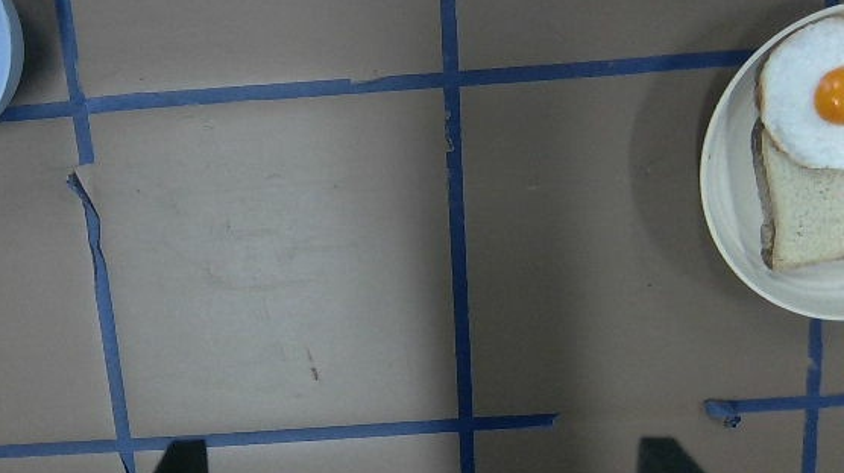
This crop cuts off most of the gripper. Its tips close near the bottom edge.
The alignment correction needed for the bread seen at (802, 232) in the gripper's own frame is 0.264 metres right and 0.007 metres up.
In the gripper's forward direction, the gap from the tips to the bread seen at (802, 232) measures 0.290 metres.
